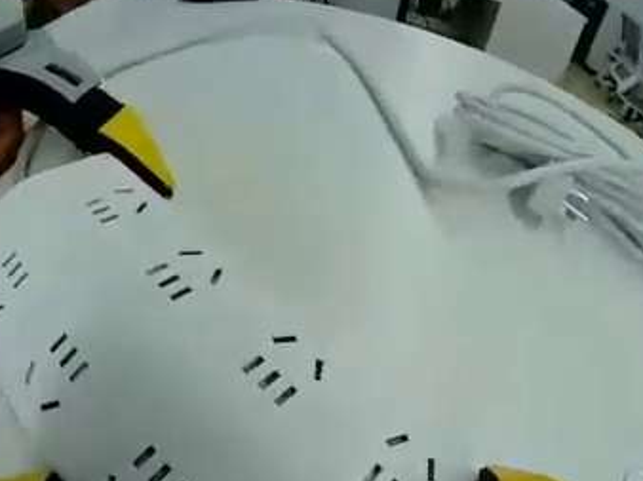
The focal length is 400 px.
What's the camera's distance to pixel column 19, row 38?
5.6 in
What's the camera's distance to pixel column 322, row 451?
3.7 in
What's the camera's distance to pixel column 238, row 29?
13.6 in
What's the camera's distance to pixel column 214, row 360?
4.2 in
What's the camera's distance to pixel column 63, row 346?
4.0 in
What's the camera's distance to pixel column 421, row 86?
12.2 in
